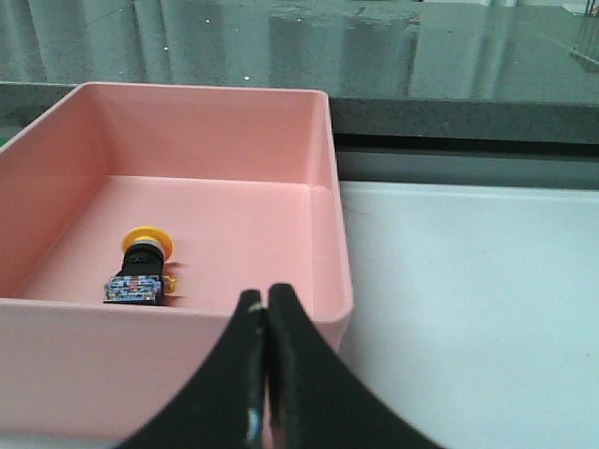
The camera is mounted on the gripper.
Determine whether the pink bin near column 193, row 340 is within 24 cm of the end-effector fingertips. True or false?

True

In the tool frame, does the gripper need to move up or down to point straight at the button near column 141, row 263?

Down

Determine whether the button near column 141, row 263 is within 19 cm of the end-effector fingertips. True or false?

False

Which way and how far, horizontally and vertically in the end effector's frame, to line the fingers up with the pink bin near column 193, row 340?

3.4 cm to the left, 7.7 cm down

